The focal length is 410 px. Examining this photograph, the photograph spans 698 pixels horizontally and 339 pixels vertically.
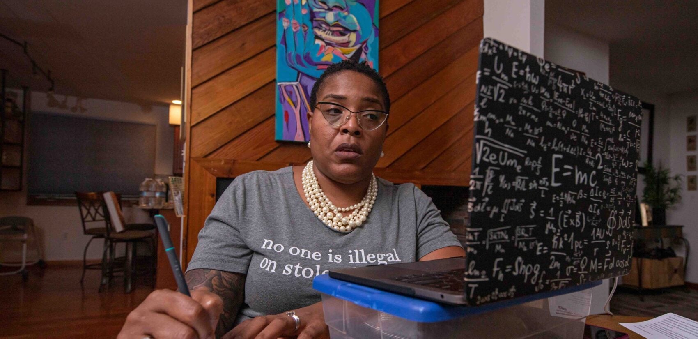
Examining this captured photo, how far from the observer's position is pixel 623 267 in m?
0.57

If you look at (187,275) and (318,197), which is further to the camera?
(318,197)

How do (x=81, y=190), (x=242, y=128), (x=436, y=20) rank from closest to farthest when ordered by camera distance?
(x=242, y=128), (x=436, y=20), (x=81, y=190)

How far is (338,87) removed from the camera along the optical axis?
1.02 metres

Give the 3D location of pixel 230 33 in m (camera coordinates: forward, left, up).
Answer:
(1.78, 0.52, 0.59)

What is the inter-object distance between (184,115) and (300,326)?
1309mm

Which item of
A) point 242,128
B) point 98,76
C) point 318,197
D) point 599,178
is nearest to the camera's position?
point 599,178

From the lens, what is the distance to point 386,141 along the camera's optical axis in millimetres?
2105

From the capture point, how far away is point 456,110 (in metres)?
2.33

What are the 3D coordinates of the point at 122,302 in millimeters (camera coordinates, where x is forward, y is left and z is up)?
(3738, 2067, -1211)

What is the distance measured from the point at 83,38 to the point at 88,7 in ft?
2.52

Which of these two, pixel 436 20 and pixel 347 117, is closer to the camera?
pixel 347 117

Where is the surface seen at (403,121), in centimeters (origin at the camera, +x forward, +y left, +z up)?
(217, -29, 25)

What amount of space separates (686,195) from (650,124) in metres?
1.00

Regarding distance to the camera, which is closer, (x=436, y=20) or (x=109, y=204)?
(x=436, y=20)

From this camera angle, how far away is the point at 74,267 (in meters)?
5.95

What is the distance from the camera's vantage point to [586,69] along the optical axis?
335 cm

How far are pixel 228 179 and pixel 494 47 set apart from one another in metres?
1.53

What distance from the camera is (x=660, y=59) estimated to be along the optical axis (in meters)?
4.32

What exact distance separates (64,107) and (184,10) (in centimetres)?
423

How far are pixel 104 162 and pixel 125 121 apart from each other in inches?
29.2

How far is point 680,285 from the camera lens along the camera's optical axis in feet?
16.5

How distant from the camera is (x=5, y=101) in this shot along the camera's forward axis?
16.9 feet
